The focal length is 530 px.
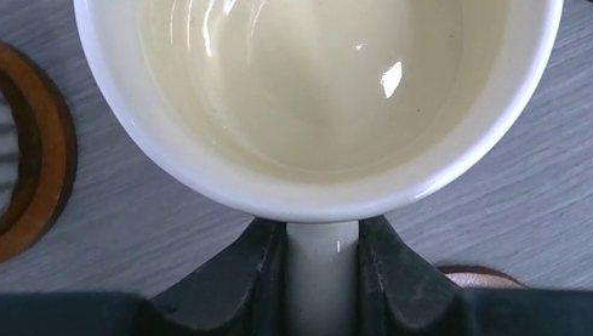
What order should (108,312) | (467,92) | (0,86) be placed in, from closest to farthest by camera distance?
(108,312), (467,92), (0,86)

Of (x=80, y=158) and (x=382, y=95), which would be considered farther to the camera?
(x=80, y=158)

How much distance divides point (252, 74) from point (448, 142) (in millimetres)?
53

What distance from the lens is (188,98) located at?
12.1 centimetres

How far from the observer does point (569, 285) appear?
0.788ft

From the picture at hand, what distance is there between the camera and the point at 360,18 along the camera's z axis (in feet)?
0.415

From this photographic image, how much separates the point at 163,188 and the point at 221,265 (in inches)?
6.18

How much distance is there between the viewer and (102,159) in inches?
9.72

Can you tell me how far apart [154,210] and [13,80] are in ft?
0.272

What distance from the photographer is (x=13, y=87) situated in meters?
0.233

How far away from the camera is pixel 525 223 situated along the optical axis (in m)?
0.239

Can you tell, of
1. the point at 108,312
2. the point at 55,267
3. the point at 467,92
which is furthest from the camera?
the point at 55,267

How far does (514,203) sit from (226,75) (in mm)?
166

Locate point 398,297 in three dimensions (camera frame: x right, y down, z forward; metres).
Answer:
(0.015, 0.019, 0.079)

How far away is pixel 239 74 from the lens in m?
0.129

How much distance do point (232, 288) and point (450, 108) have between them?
62mm

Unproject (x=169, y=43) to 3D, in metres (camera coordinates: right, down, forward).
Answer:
(-0.029, -0.029, 0.121)

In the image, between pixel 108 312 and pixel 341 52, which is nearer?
pixel 108 312

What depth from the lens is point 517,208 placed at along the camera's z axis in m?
0.239

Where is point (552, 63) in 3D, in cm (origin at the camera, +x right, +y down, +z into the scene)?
(11.8, -4.8, 23.3)

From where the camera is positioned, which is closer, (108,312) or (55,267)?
(108,312)

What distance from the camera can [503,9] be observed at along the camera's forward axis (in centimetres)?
10.6

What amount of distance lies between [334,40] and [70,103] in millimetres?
163
